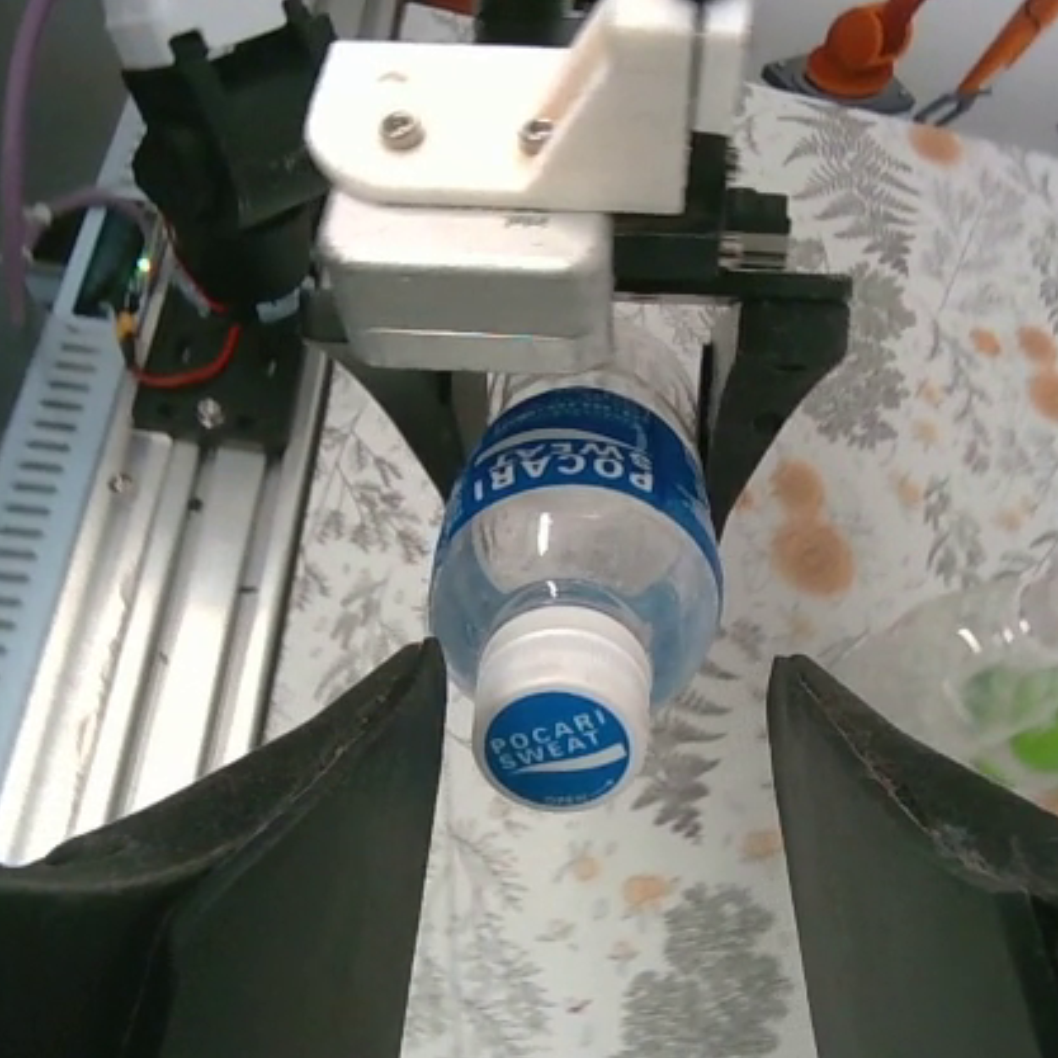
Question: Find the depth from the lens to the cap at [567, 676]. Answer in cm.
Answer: Approx. 15.9 centimeters

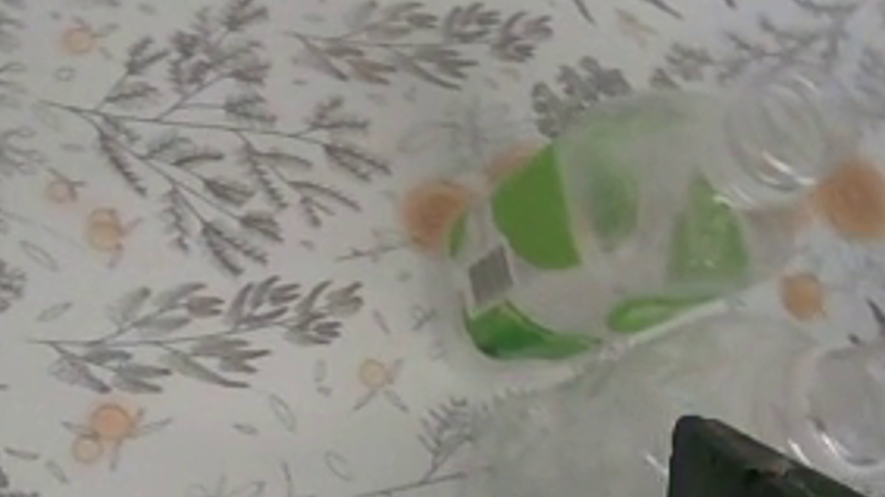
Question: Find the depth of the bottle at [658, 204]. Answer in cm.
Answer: Approx. 31.5 centimeters

